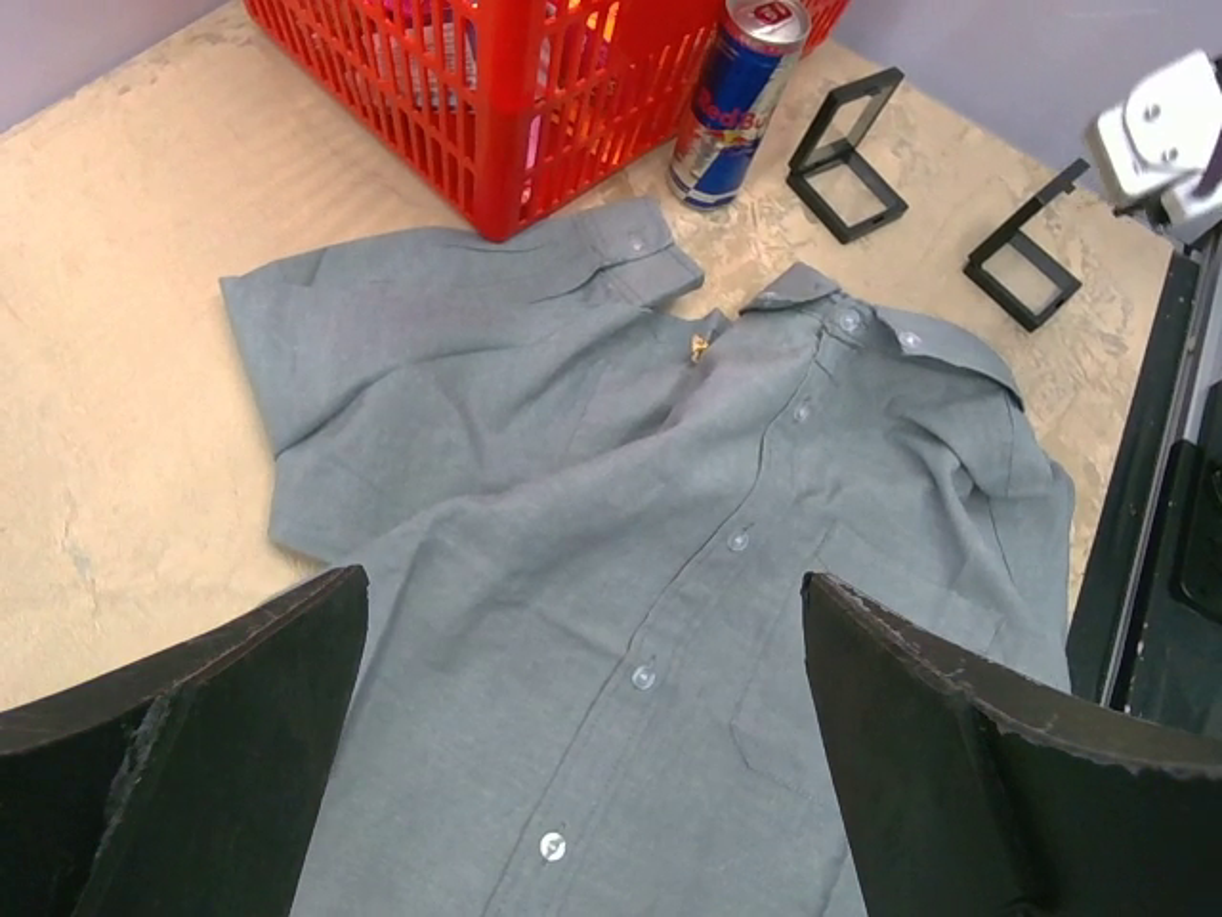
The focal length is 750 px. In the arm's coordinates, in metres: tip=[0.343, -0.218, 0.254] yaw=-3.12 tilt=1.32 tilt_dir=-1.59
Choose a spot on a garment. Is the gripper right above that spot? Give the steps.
Garment: at (583, 505)
Where the gripper would land: (527, 739)
Gap right in the image ≈ 0.018 m
Gap up in the image ≈ 0.095 m
Image right, in the arm's axes = (cos(yaw), sin(yaw)) = (cos(-3.12), sin(-3.12)) = (-1.000, -0.022)
Image up, in the arm's axes = (-sin(yaw), cos(yaw)) = (0.022, -1.000)
Move = gap right * image right + gap up * image up = 0.018 * (-1.000, -0.022) + 0.095 * (0.022, -1.000) = (-0.016, -0.095) m
Goal = tip + move = (0.343, -0.218) + (-0.016, -0.095) = (0.327, -0.313) m
Length of the move = sqrt((-0.016)^2 + (-0.095)^2) = 0.096 m
Lined up (within 0.02 m)? 0.096 >= 0.02, so no
